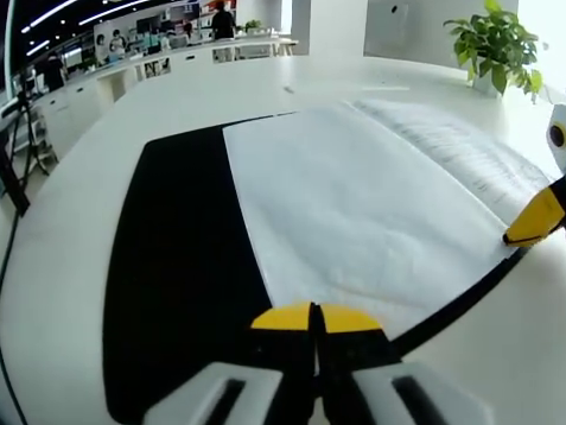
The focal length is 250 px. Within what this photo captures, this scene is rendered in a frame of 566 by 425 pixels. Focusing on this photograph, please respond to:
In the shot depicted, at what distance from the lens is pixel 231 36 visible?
361.1 centimetres

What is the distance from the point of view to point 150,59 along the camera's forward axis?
1764mm

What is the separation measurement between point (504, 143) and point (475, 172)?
0.20 m

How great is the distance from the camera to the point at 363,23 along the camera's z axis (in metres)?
2.25

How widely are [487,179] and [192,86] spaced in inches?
24.94

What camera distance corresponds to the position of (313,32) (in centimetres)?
221.2

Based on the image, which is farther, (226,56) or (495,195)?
(226,56)

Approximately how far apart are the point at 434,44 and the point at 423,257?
10.273ft

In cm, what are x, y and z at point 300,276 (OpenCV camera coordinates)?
(1.0, 3.6, 14.0)

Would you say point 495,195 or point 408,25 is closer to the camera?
point 495,195

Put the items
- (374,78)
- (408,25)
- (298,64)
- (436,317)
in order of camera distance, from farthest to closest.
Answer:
(408,25), (298,64), (374,78), (436,317)

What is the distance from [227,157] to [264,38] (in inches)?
115.96

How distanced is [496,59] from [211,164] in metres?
0.87

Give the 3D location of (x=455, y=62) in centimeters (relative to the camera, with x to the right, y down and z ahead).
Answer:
(182.4, -160.8, 185.6)

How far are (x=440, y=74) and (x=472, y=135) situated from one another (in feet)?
2.58

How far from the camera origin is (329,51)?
2.41 meters

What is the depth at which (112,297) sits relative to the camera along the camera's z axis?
13.0cm

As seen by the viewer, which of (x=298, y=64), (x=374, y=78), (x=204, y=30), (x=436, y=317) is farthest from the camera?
(x=204, y=30)

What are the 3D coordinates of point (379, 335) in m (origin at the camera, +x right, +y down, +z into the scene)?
(0.033, 0.046, 0.078)

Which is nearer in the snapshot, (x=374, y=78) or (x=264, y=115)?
(x=264, y=115)

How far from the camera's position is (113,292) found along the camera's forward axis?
13.3cm

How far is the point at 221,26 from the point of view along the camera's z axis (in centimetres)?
343.2

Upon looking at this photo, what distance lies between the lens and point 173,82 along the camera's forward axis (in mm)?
625
